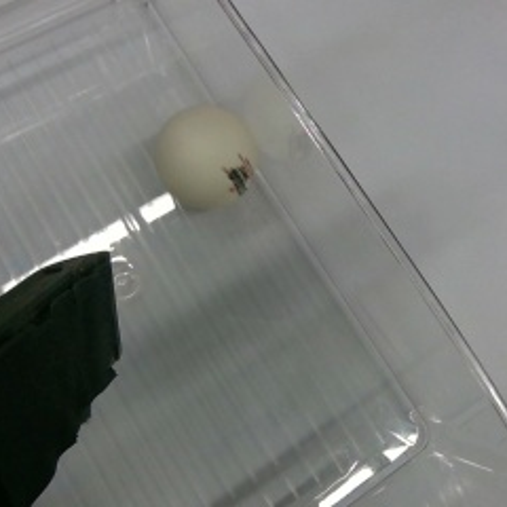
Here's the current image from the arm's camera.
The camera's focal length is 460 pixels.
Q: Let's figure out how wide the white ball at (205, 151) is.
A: 4 cm
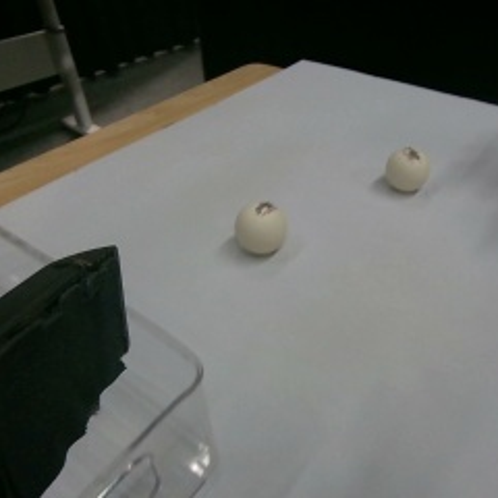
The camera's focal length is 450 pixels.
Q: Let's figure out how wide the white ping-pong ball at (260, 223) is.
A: 4 cm
